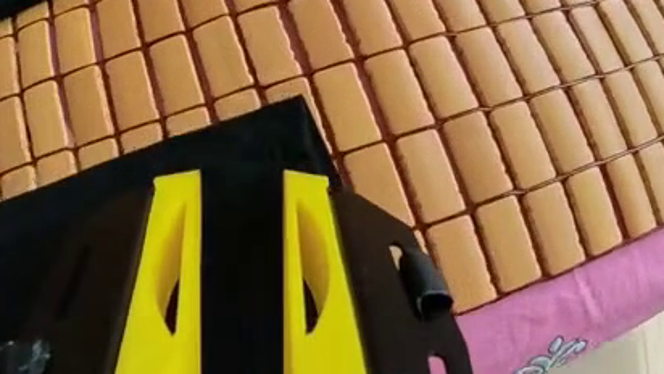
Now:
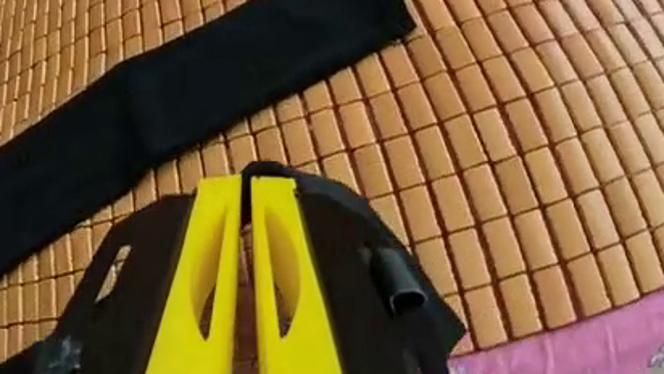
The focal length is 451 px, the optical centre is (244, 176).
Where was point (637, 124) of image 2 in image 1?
[502, 34]
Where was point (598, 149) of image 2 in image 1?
[437, 66]
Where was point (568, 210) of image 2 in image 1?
[381, 161]
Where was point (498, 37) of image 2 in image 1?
out of view
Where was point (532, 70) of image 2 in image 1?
out of view
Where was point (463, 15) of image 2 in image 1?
out of view
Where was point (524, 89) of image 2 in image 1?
out of view
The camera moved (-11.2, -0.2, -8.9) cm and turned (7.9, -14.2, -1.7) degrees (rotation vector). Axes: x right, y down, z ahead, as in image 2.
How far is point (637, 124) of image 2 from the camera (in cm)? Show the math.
In image 1: (502, 34)
Lens distortion: too large to triangulate
Depth by eye ≈ 24.8 cm
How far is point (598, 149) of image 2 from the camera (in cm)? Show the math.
In image 1: (437, 66)
Lens distortion: too large to triangulate
Depth by eye ≈ 25.4 cm
